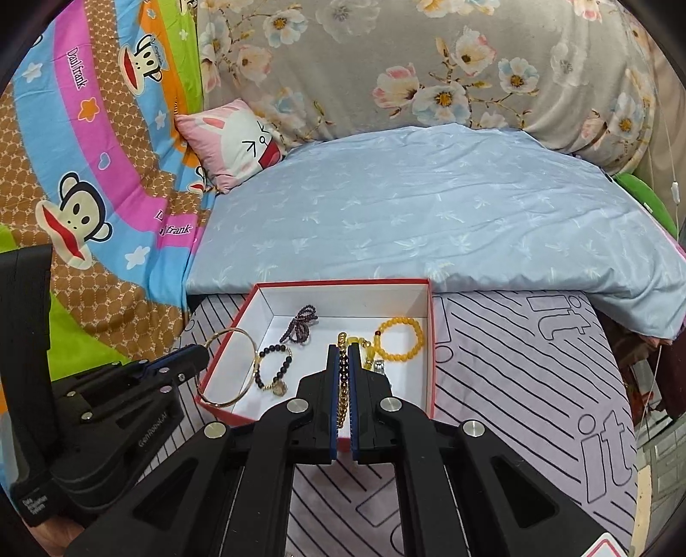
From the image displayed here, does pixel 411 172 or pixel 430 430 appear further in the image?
pixel 411 172

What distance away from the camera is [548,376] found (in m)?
0.223

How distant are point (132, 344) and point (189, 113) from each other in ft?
2.656

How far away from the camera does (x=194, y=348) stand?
168mm

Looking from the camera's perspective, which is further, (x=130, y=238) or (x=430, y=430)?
(x=130, y=238)

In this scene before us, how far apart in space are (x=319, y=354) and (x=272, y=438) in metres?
0.263

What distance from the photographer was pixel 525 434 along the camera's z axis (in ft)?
0.620

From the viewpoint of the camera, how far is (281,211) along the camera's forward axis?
0.569 m

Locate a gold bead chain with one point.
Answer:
(342, 381)

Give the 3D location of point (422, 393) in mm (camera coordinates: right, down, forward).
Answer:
(83, 111, 257)

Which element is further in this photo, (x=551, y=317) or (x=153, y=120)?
(x=153, y=120)

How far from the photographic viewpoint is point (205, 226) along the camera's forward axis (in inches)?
23.70

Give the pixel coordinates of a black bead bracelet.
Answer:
[275, 369]

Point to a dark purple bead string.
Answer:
[302, 327]

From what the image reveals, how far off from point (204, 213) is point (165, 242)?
7.38 inches

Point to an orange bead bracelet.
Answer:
(401, 339)

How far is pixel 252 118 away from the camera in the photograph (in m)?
0.843

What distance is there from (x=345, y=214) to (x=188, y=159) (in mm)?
659

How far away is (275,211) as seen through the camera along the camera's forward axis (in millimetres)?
576

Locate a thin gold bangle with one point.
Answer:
(229, 369)

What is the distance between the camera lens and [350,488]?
0.645ft

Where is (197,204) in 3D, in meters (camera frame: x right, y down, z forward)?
(-0.390, -0.224, 0.605)

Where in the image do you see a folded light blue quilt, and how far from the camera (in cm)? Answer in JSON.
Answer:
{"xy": [429, 206], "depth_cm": 47.1}
